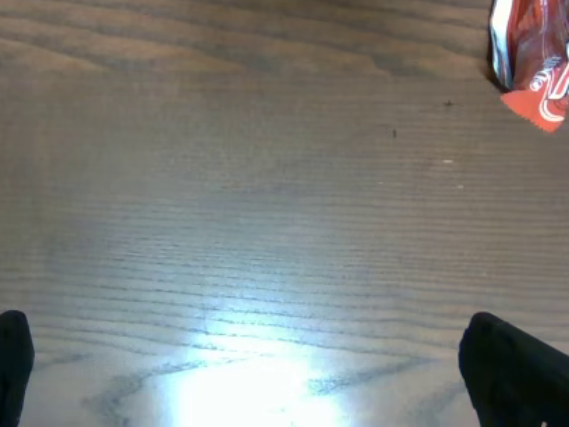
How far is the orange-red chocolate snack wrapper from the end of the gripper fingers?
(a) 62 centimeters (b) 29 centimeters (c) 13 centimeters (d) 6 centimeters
(b) 29 centimeters
